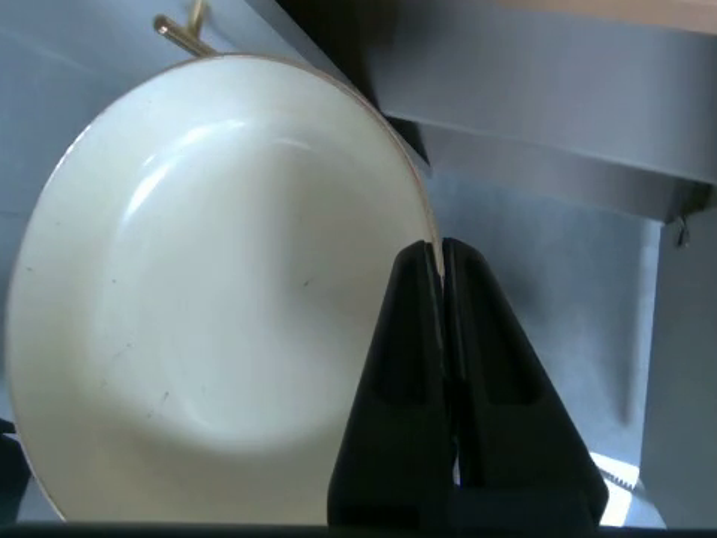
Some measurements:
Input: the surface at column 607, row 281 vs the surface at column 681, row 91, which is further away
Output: surface at column 607, row 281
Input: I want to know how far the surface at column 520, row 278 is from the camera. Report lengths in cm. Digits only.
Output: 88.0
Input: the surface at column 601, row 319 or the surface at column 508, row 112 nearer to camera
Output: surface at column 508, row 112
